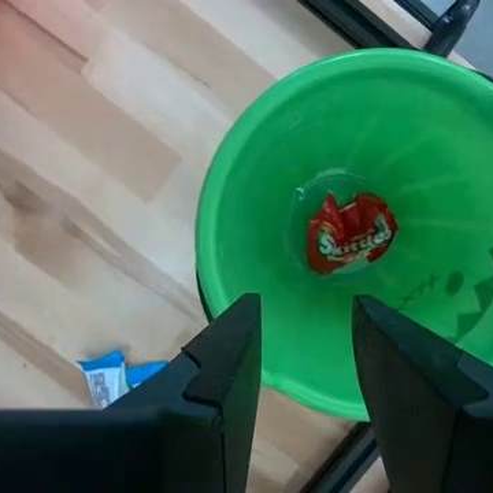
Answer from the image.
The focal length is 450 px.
Input: left or right of the jaws: the red packet
Tell me briefly.
Output: Measured against the claw, the red packet lies right.
Input: distance left right from fingers to the green bucket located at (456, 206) (m)? Answer in a sentence.
Output: The off-center distance of the green bucket from the gripper centerline is 0.099 m to the right.
